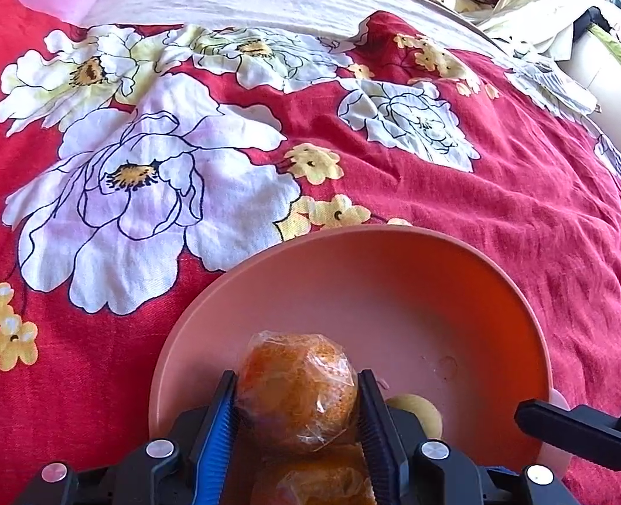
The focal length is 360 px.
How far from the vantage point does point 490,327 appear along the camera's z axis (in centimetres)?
14.2

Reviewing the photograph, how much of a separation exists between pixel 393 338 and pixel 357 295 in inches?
0.92

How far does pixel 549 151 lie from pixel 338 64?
0.219 meters

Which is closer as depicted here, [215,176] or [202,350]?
[202,350]

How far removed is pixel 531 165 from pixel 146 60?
1.051 ft

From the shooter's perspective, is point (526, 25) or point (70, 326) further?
point (526, 25)

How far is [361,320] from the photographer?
0.464 ft

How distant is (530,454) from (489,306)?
0.220 ft

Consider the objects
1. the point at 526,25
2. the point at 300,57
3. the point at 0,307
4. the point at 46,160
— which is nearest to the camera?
the point at 0,307

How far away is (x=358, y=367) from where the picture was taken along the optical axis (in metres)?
0.133

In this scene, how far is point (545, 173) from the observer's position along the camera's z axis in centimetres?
25.5

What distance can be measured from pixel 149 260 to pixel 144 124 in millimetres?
91

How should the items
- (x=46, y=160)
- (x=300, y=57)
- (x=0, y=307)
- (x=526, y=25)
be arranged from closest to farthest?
(x=0, y=307), (x=46, y=160), (x=300, y=57), (x=526, y=25)

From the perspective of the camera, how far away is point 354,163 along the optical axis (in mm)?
183

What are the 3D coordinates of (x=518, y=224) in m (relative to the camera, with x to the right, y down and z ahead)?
(0.128, -0.020, 0.197)

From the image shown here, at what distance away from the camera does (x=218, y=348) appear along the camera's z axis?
116mm

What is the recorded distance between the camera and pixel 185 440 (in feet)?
0.255

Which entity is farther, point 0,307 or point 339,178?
point 339,178

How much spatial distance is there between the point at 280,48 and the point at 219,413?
311 mm

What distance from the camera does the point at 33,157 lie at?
6.33 inches

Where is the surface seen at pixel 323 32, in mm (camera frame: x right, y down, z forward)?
(17, -258, 366)

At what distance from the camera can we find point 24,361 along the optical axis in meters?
0.099

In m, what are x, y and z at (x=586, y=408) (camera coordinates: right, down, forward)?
(0.107, 0.055, 0.098)
